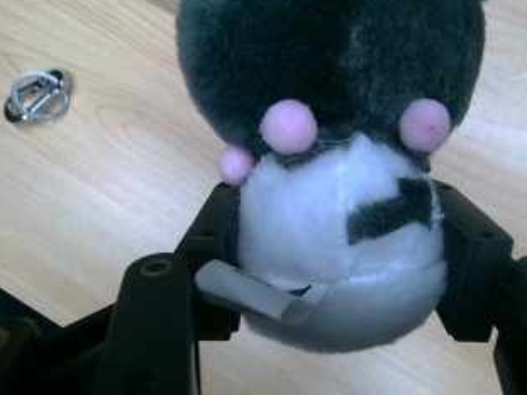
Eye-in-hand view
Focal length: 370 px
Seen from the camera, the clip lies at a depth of 244 millimetres.
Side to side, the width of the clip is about 38 millimetres.
